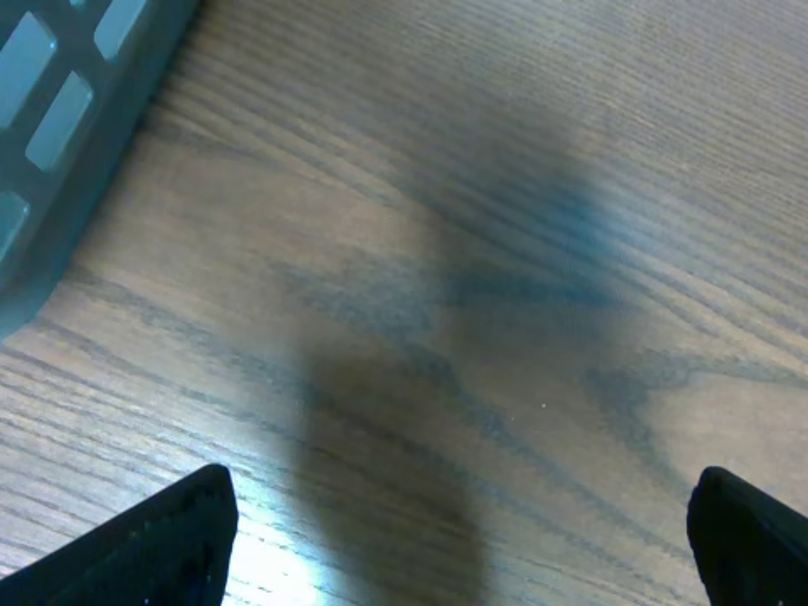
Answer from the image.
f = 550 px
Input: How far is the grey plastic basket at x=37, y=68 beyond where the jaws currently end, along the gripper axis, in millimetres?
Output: 72 mm.
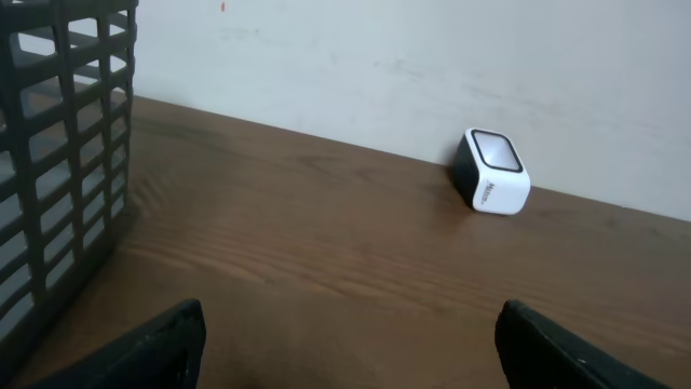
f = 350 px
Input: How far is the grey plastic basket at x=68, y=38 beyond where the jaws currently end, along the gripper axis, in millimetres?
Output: 114 mm.
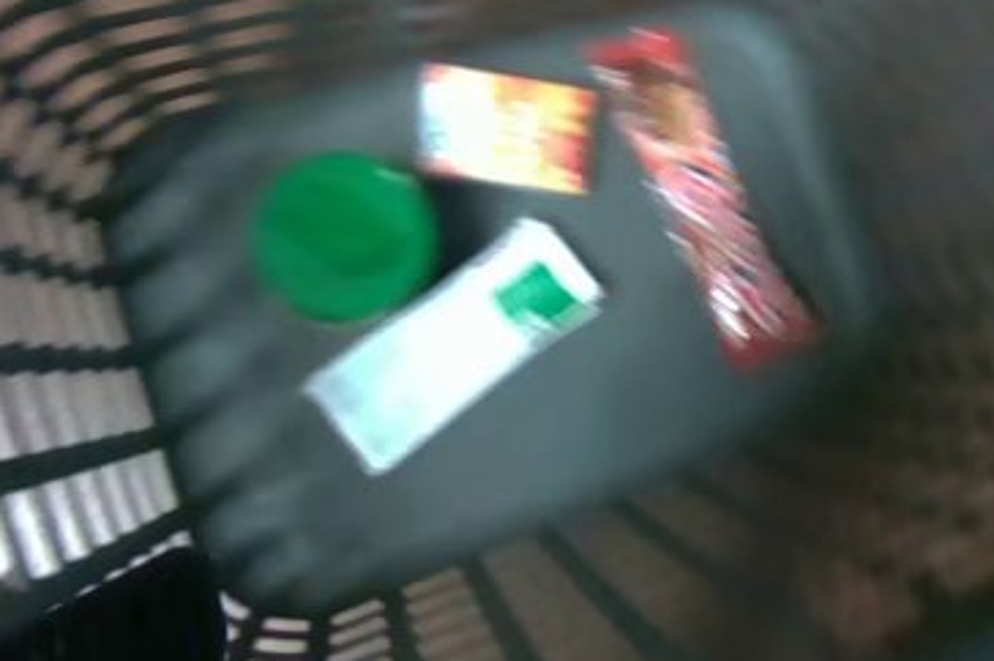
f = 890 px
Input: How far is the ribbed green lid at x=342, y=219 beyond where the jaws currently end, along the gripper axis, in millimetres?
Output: 244 mm.
